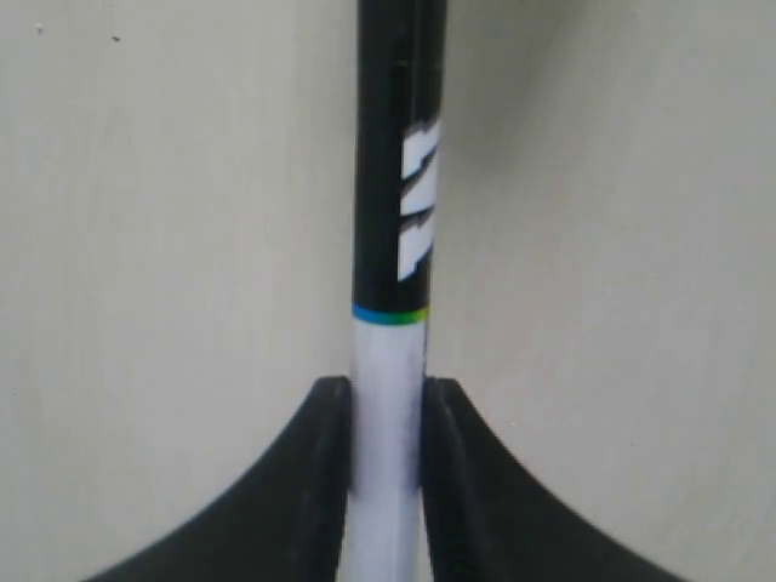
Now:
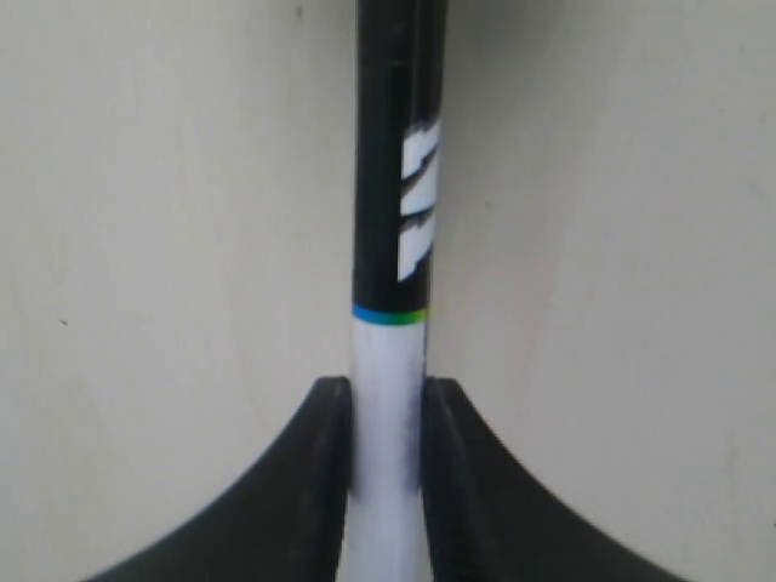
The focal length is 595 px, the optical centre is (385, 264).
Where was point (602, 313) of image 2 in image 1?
[692, 28]
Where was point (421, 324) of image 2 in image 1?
moved
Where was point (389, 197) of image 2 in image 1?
moved
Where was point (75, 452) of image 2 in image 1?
[104, 196]
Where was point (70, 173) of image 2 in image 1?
out of view
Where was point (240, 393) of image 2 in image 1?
[293, 126]
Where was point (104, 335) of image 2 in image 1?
[160, 55]
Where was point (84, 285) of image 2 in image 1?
out of view
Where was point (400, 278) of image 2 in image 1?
moved
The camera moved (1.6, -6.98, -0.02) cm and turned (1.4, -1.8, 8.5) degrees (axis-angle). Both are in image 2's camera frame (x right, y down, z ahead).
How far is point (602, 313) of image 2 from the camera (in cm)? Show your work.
Same point in image 1: (692, 28)
Lens distortion: small
With the camera's turn undone = (692, 28) rotated by (-1.4, 1.8, -8.5) degrees = (675, -3)
Parallax in y = -3 - 313 = -316 px
Pixels from centre = -3 - 264 = -267 px
Depth = (focal length * move down - pixels from centre * move ahead) / parallax = (595 * (-6.98) - (-267) * (-0.02)) / (-316) = (-4153.1 - 5.34) / (-316) = -4158.44 / (-316) = 13.2 cm
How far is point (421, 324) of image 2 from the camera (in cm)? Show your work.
Same point in image 1: it moved, so can't triangulate
Depth: about 10.3 cm
